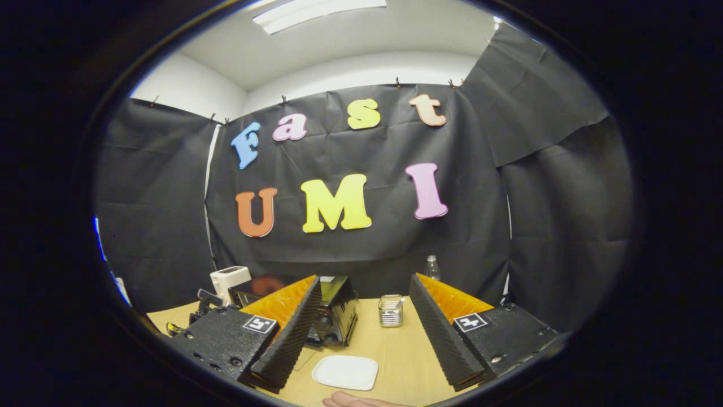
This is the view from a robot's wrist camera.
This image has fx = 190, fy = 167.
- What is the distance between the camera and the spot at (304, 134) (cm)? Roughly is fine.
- 92 cm
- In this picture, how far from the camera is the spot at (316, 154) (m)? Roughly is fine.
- 0.89 m
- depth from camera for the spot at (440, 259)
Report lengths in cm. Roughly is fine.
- 78 cm
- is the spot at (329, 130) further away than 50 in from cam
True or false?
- False
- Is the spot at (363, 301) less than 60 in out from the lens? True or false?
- True
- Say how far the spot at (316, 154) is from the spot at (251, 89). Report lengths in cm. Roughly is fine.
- 158 cm
